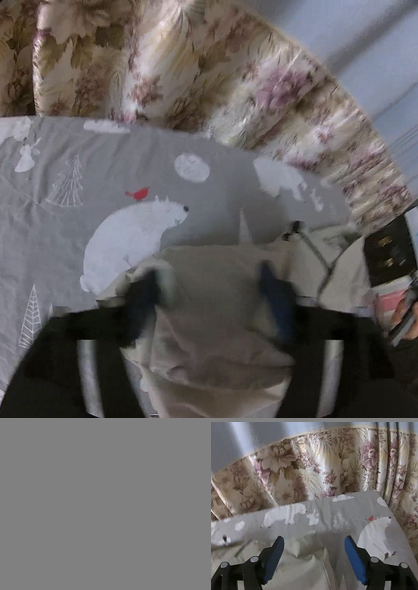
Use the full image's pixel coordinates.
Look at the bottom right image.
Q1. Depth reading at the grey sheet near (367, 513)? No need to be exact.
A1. 32 cm.

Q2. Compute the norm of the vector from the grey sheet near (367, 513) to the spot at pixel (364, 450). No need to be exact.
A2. 23 cm.

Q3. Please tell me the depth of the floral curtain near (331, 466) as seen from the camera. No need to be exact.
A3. 39 cm.

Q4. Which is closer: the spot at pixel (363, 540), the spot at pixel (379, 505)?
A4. The spot at pixel (363, 540).

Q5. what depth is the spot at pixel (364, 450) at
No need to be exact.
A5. 34 cm.

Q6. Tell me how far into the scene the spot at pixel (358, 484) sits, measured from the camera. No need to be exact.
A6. 50 cm.

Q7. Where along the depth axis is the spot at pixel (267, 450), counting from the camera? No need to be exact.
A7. 37 cm.

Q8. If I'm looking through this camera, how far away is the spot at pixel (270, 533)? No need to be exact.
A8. 35 cm.

